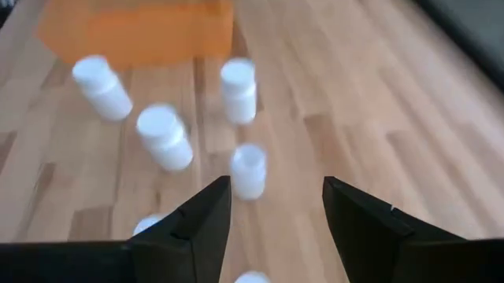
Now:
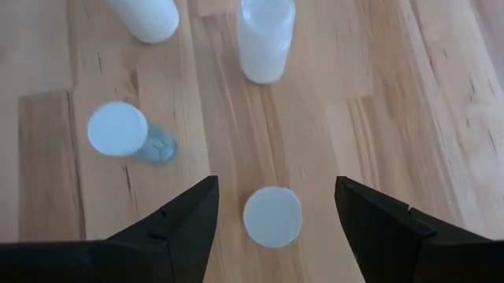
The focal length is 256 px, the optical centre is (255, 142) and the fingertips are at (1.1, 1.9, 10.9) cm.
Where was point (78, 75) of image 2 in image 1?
[118, 195]
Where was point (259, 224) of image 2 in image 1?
out of view
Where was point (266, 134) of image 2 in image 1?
[250, 237]
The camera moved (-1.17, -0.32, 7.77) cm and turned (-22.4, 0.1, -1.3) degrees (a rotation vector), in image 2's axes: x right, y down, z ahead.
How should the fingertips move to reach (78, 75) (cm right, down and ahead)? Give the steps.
Same point in image 1: (118, 195)
Lens distortion: small
With the camera's turn undone = (118, 195) rotated by (22.4, -0.1, 1.3) degrees = (118, 90)
Shift in x = 118 - 78 = 40 px
Pixels from centre = 118 - 255 = -137 px
Depth = (focal length × move right - pixels from centre × move ahead) / shift = (256 × (-1.17) - (-137) × 7.77) / 40 = (-299.52 - (-1064.49)) / 40 = 764.97 / 40 = 19.1 cm
Right of the camera ≈ -13.4 cm
Down from the camera ≈ -5.1 cm
From the fingertips = (right, down, depth) - fingertips = (-13.4, -5.1, 19.1) - (1.1, 1.9, 10.9) = (-14.5, -7.0, 8.2) cm
Between the fingers? no
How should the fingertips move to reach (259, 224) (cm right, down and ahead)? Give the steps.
Same point in image 1: out of view, so can't triangulate
Estimated depth ≈ 11.1 cm
Right of the camera = (x - centre x) × depth / focal length = (259 - 255) × 11.1 / 256 = 0.2 cm
Down from the camera = (y - centre y) × depth / focal length = (224 - 142) × 11.1 / 256 = 3.6 cm
From the fingertips = (right, down, depth) - fingertips = (0.2, 3.6, 11.1) - (1.1, 1.9, 10.9) = (-0.9, 1.7, 0.2) cm
Between the fingers? maybe
